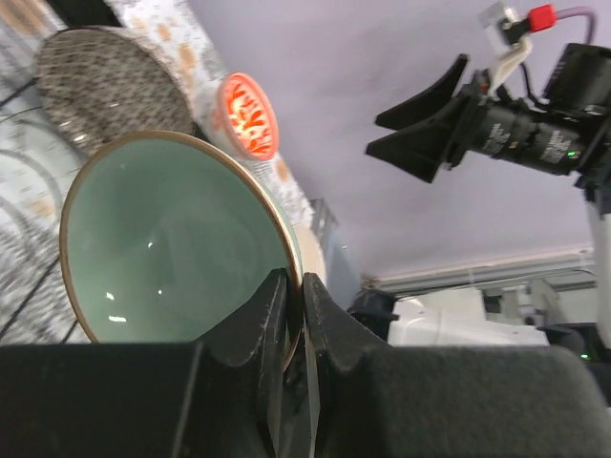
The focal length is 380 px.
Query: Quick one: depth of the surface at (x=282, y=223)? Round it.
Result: approx. 0.13 m
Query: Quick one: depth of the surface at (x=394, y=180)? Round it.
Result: approx. 0.71 m
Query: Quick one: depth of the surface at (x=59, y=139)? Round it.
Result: approx. 0.30 m
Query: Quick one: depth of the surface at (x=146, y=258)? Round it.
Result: approx. 0.17 m
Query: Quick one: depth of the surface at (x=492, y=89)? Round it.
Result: approx. 0.36 m
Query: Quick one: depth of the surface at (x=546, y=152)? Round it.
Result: approx. 0.37 m
